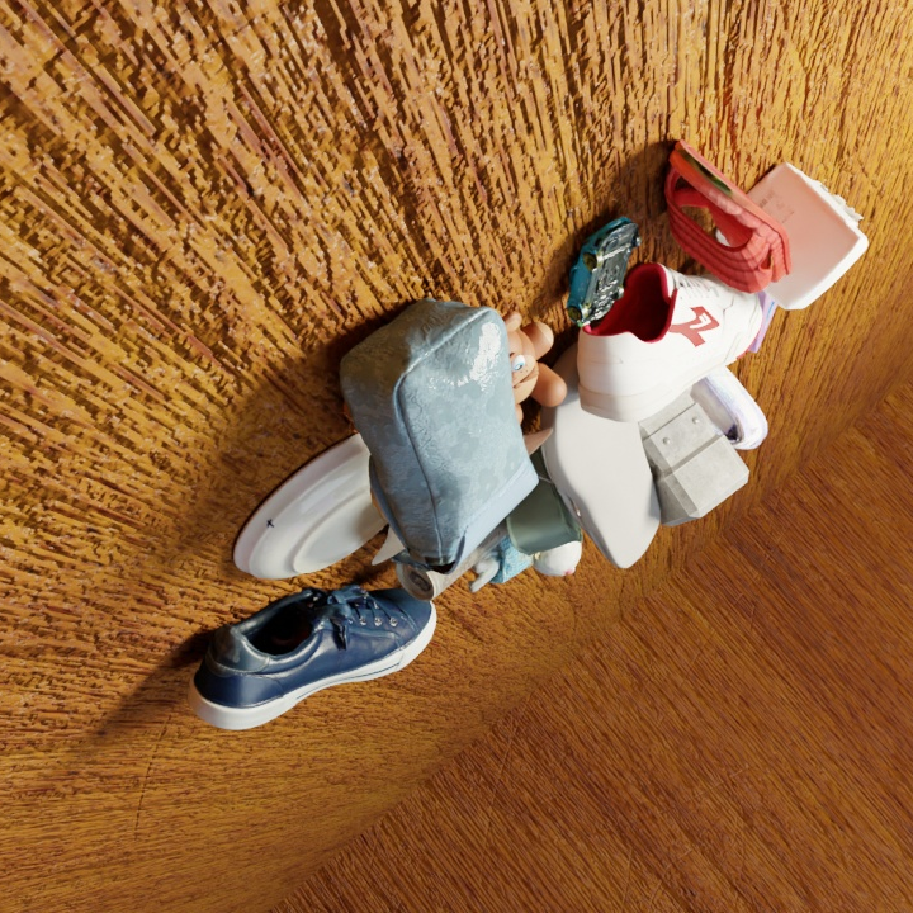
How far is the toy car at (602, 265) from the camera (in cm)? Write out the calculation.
Edge pixels: (618, 217), (580, 326)
Real size across the line of sight: about 9.0 cm
Size in pixels = sqrt((618 - 580)^2 + (326 - 217)^2) = 115 px
Focal length: about 1160 px
Depth = focal length * real size / size in pixels = 1160 * 9.0 / 115 = 90.8 cm
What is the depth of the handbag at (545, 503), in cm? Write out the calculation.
Edge pixels: (532, 453), (579, 541)
Real size across the line of sight: about 10.3 cm
Size in pixels = sqrt((579 - 532)^2 + (541 - 453)^2) = 100 px
Depth = focal length * real size / size in pixels = 1160 * 10.3 / 100 = 119.5 cm
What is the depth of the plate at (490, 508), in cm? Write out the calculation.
Edge pixels: (372, 560), (541, 445)
Real size across the line of sight: about 17.2 cm
Size in pixels = sqrt((541 - 372)^2 + (560 - 445)^2) = 204 px
Depth = focal length * real size / size in pixels = 1160 * 17.2 / 204 = 97.8 cm
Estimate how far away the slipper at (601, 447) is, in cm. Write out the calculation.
Edge pixels: (556, 365), (660, 526)
Real size across the line of sight: about 18.6 cm
Size in pixels = sqrt((660 - 556)^2 + (526 - 365)^2) = 192 px
Depth = focal length * real size / size in pixels = 1160 * 18.6 / 192 = 112.4 cm
